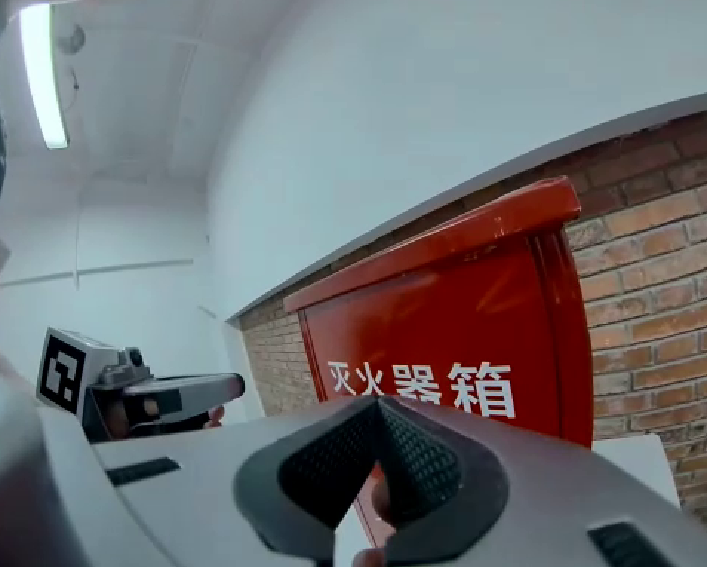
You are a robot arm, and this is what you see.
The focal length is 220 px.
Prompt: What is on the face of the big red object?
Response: White Chinese characters

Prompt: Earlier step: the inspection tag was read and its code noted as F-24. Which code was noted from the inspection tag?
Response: F-24

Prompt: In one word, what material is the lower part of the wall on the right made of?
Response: Brick

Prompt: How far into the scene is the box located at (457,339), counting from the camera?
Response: Around 151 millimeters.

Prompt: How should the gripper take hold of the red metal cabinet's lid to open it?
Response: Grip the lid by its front edge and lift it slowly so it doesn't slip or slam shut.

